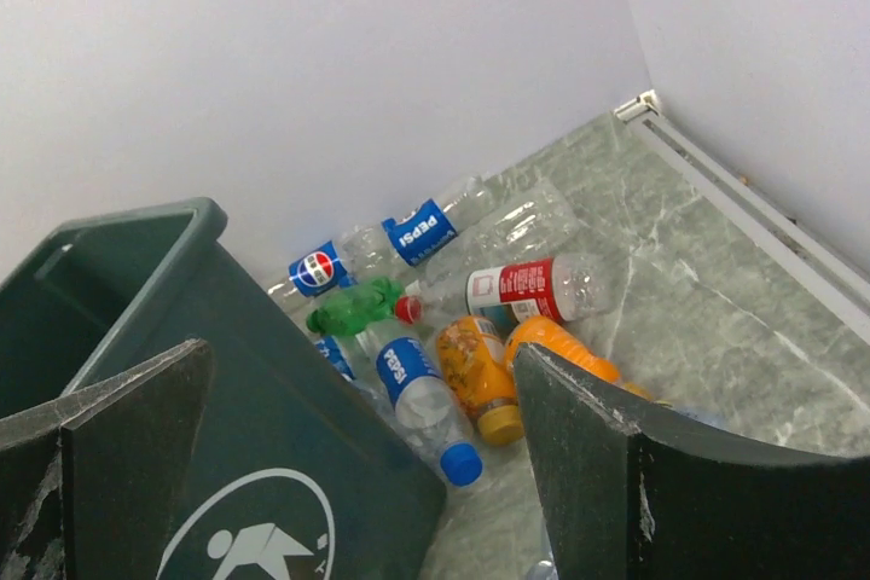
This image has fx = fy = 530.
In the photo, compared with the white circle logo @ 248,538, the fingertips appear higher.
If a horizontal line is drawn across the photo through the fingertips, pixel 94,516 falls below it.
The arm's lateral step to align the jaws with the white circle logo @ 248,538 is 69mm to the left.
